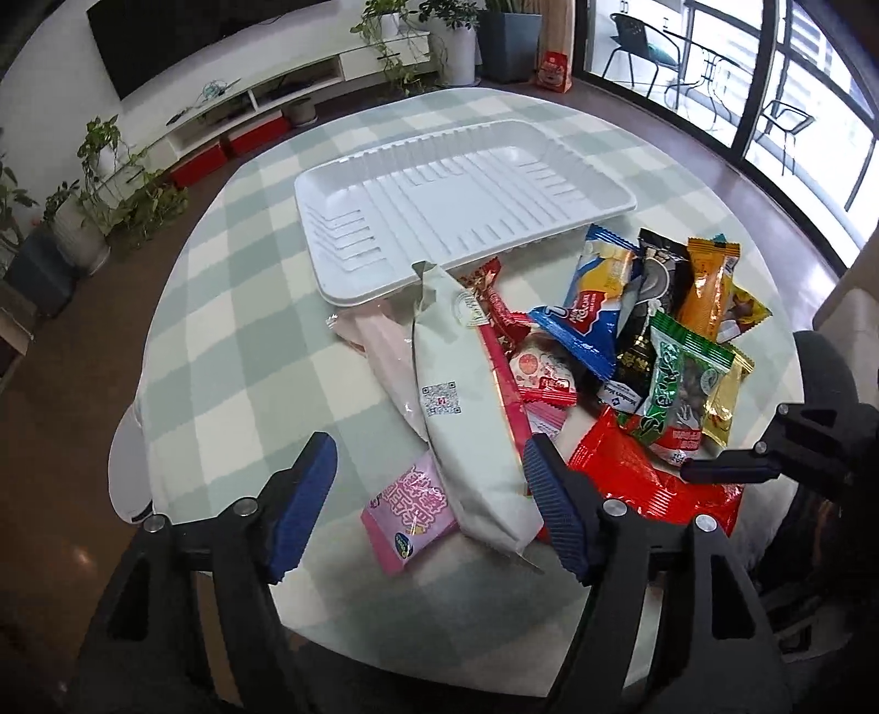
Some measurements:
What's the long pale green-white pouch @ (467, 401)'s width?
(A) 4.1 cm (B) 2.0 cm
(A) 4.1 cm

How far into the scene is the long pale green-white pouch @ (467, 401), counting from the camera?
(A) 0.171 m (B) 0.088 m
(A) 0.171 m

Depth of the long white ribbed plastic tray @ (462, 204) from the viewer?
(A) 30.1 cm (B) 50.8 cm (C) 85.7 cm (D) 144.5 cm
(A) 30.1 cm

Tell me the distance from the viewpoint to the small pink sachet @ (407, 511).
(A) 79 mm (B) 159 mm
(B) 159 mm

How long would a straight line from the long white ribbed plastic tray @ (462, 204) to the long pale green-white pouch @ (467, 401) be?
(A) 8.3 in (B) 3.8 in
(A) 8.3 in

